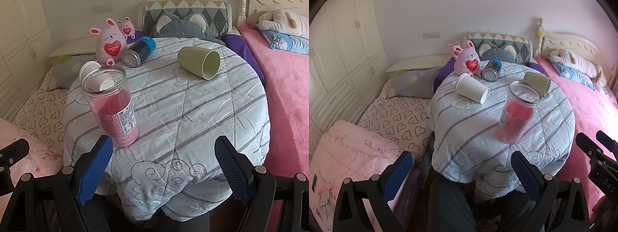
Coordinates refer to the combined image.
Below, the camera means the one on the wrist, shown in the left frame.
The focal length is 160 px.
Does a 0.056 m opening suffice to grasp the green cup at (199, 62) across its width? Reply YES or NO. NO.
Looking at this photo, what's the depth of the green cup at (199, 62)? Approximately 0.374 m.
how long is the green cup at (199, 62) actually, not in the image Approximately 0.120 m.
